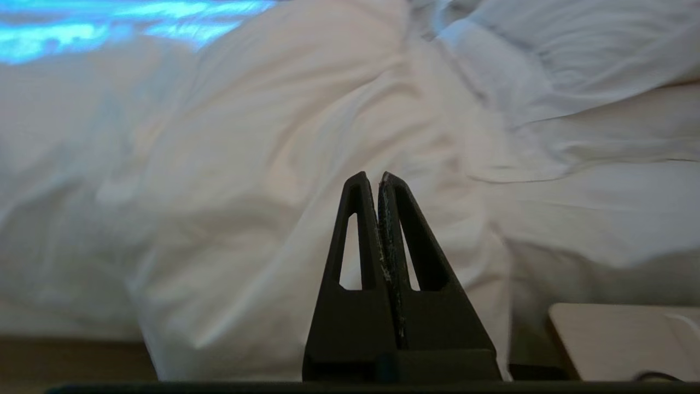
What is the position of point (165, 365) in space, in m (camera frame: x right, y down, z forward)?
(-0.171, 0.155, 0.324)

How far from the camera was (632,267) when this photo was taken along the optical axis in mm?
405

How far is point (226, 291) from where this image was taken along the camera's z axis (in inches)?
12.29

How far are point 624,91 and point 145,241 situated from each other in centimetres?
57.5

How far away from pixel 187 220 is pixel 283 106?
0.155m

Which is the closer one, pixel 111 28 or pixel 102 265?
pixel 102 265

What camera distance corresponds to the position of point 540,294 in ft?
1.412

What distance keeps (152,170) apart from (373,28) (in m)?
0.426

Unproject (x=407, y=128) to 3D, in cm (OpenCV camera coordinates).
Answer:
(5.8, -7.2, 37.1)

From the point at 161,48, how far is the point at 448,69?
0.622 metres

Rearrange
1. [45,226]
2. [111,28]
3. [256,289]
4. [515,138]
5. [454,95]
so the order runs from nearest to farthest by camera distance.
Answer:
[256,289] < [45,226] < [515,138] < [454,95] < [111,28]

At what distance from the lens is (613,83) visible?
1.486ft

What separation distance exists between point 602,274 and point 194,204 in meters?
0.452

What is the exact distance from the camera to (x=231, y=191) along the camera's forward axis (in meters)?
0.324

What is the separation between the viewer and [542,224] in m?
0.421

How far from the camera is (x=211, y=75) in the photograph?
1.409 feet

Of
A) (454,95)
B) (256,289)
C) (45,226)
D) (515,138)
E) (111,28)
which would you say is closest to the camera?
(256,289)

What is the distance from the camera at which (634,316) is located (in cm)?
37.6

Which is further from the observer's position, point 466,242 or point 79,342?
point 79,342

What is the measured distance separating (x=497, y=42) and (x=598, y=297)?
50.4 cm

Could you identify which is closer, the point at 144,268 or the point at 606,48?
the point at 144,268

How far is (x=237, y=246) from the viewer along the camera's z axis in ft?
1.049

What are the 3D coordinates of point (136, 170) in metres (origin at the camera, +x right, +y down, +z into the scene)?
(-0.200, -0.025, 0.329)
